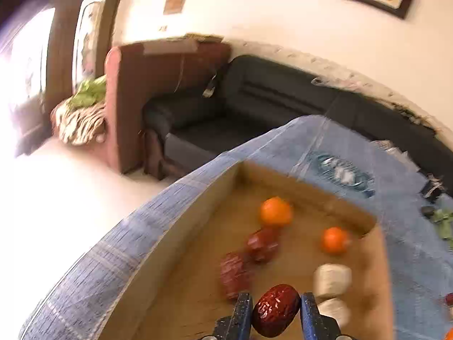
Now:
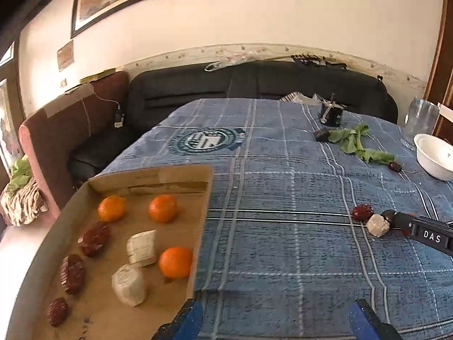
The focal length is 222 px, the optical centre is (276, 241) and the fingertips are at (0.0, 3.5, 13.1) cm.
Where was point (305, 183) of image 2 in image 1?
[422, 260]
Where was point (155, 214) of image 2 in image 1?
[331, 246]
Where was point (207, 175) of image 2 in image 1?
[371, 226]
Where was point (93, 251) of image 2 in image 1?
[265, 259]
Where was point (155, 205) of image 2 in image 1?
[333, 237]
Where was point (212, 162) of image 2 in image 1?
[366, 208]
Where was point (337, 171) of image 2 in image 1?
[439, 255]
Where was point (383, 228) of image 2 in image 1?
out of view
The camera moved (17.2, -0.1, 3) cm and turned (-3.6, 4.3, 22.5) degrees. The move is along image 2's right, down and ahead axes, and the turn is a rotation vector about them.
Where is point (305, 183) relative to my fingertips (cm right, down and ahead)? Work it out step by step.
Match in image 1: (422, 260)
Lens distortion: too large to triangulate
Estimated depth ≈ 29.6 cm
Right of the camera ≈ 4.0 cm
Down from the camera ≈ -7.9 cm
Offset = (right, down, depth) - fingertips = (4.0, -7.9, 29.6) - (0.0, 3.5, 13.1) = (4.0, -11.4, 16.5) cm
Between the fingers? no
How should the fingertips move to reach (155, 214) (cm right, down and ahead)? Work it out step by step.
Match in image 1: (331, 246)
Lens distortion: too large to triangulate
Estimated depth ≈ 21.8 cm
Right of the camera ≈ -13.4 cm
Down from the camera ≈ -2.9 cm
Offset = (right, down, depth) - fingertips = (-13.4, -2.9, 21.8) - (0.0, 3.5, 13.1) = (-13.4, -6.4, 8.7) cm
Between the fingers? no
